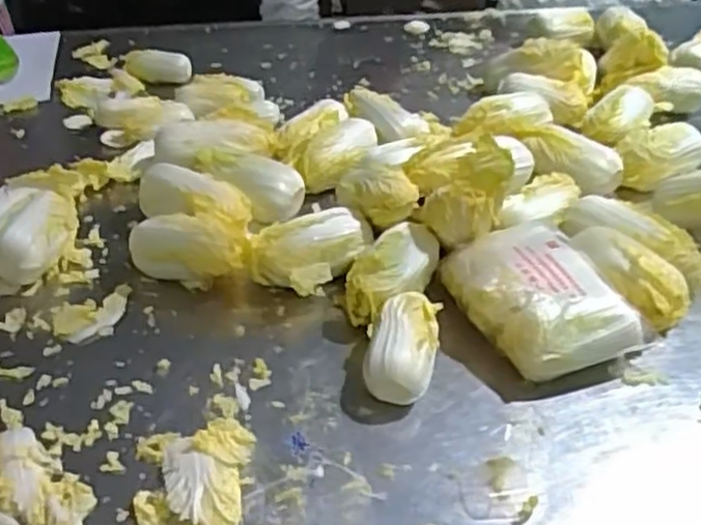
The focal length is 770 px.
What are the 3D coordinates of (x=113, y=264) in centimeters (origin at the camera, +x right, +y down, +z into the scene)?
(-27.9, 0.2, 88.6)

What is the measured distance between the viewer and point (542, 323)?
76.1 centimetres

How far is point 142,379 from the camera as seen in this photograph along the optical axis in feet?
2.444

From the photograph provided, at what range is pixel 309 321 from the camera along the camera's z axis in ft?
2.765

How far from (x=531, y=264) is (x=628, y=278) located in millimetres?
107

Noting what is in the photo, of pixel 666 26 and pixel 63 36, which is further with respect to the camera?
pixel 666 26

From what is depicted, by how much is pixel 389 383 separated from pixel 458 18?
40.33 inches

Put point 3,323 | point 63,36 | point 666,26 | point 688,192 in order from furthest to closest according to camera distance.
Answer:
point 666,26 → point 63,36 → point 688,192 → point 3,323

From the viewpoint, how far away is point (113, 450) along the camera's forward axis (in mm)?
679

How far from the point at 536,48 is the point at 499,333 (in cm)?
61.2

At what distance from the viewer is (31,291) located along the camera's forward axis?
32.77 inches

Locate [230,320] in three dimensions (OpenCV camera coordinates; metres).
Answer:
(-0.131, 0.063, 0.827)

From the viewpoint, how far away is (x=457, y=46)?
142.5 centimetres

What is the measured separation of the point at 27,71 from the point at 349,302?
2.705 feet

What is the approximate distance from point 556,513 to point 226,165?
1.809ft

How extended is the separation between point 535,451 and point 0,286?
0.587m

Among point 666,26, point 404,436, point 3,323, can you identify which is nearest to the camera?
point 404,436

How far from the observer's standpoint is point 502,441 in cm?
71.5

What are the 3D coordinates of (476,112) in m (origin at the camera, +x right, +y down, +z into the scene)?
(0.178, -0.214, 1.100)

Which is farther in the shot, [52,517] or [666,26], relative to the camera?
[666,26]

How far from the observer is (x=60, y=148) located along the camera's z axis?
3.593 ft

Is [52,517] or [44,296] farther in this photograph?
[44,296]

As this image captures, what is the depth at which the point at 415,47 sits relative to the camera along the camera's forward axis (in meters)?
1.413
